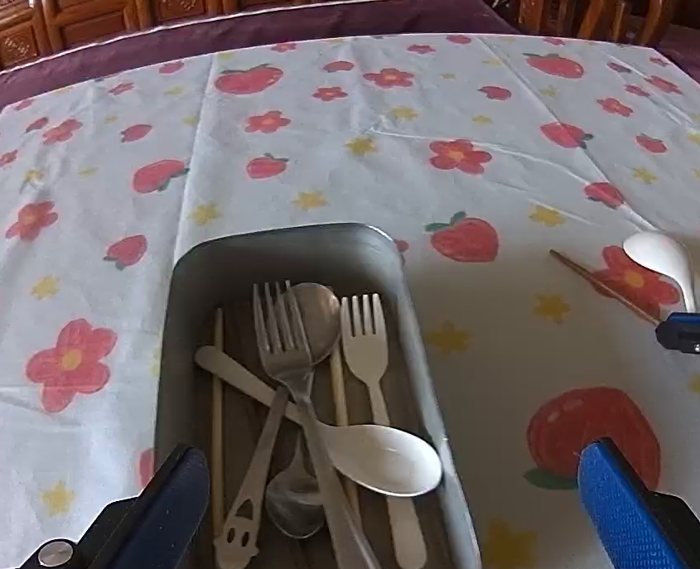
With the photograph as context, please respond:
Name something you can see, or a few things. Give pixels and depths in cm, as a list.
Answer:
- tray [198, 276]: 28.3 cm

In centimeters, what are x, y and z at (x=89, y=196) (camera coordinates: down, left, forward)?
(-8.0, 23.6, 41.3)

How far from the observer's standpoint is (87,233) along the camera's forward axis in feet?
1.242

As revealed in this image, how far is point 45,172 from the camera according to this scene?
452mm

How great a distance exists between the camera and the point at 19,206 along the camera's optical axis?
0.413 metres

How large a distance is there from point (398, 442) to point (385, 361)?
0.061 metres

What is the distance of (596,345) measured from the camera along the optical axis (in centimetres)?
28.5

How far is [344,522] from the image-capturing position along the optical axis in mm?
211

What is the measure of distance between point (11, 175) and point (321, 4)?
2.897 feet

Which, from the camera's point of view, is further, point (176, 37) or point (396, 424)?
point (176, 37)

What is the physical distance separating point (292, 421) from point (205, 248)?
0.107 metres

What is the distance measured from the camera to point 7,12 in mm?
1006

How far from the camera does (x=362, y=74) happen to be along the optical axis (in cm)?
54.6

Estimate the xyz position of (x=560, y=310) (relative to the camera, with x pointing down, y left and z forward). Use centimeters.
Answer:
(1.6, -13.4, 30.6)

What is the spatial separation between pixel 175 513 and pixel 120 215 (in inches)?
13.70

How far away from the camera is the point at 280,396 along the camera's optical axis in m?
0.257

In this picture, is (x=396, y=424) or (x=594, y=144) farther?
(x=594, y=144)
